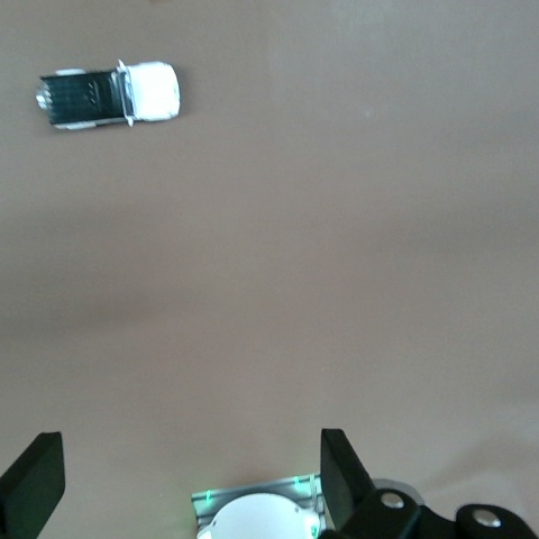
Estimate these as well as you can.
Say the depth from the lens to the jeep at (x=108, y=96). Looks like 16.4 in.
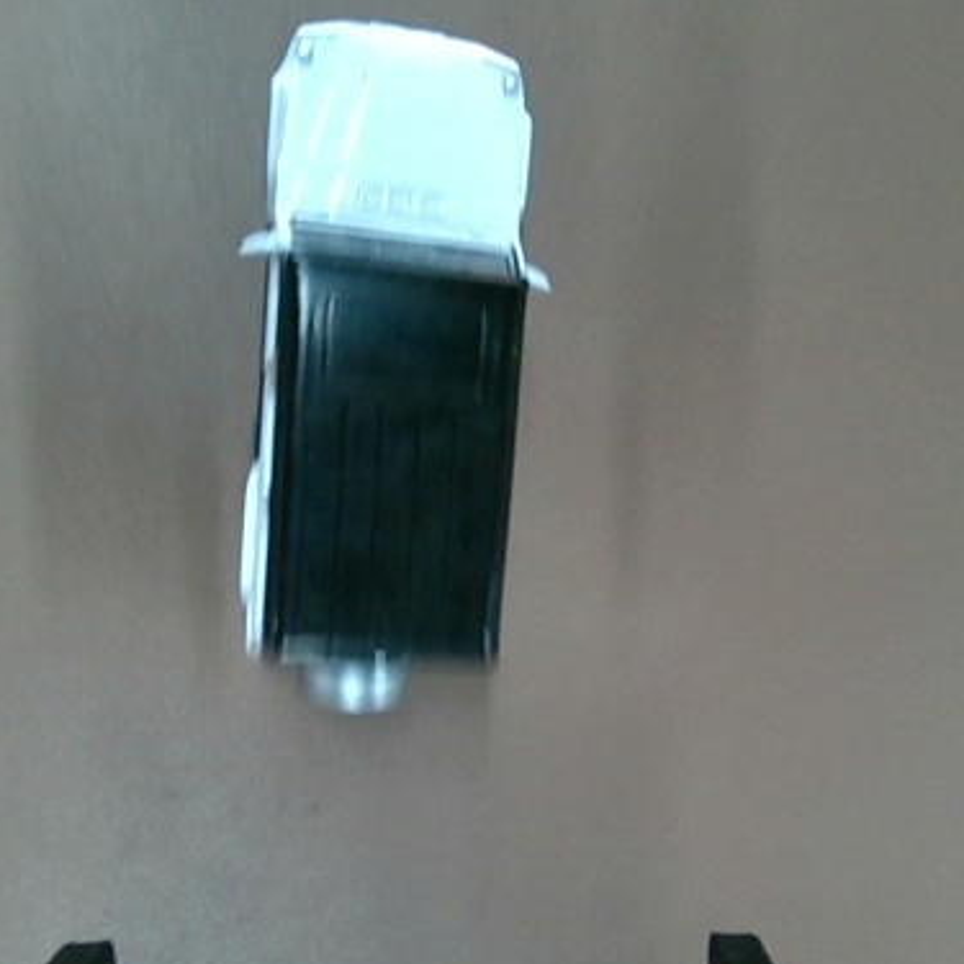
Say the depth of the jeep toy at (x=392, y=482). Looks like 6.7 in.
